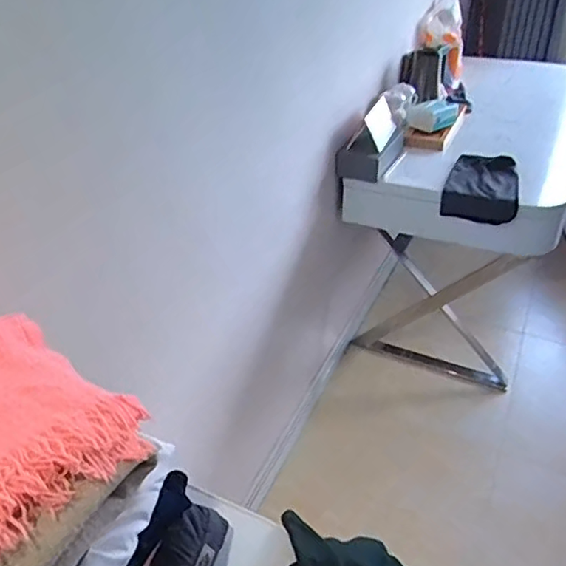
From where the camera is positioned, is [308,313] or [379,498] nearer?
[379,498]

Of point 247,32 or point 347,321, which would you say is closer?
point 247,32

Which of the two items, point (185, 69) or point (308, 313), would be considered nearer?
point (185, 69)

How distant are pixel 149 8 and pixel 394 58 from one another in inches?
31.48

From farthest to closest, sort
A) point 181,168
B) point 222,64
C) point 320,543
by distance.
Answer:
point 181,168, point 222,64, point 320,543

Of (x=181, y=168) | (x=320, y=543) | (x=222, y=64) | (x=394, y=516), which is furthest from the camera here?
(x=181, y=168)

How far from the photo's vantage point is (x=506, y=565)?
1.362 meters

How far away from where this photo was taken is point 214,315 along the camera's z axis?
74.85 inches

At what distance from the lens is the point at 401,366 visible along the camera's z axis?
1939 millimetres

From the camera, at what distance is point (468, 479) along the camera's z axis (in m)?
1.497

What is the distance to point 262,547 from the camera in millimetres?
726

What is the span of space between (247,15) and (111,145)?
63.5cm

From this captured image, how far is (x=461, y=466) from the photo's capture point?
4.992 ft

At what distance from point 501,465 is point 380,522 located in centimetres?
40.1

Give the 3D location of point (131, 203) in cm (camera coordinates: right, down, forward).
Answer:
(-50.5, -26.6, 181.3)

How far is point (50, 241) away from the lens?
5.775 ft

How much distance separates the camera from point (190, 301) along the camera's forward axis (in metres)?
1.901

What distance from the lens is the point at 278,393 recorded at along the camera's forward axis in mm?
1862

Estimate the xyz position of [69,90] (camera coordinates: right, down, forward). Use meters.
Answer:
(-0.685, -0.619, 1.743)

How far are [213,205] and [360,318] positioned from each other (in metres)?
0.654

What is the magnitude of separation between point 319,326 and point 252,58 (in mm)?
905

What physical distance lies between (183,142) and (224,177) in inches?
6.79

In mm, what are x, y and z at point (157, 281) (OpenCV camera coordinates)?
(-437, -4, 1882)
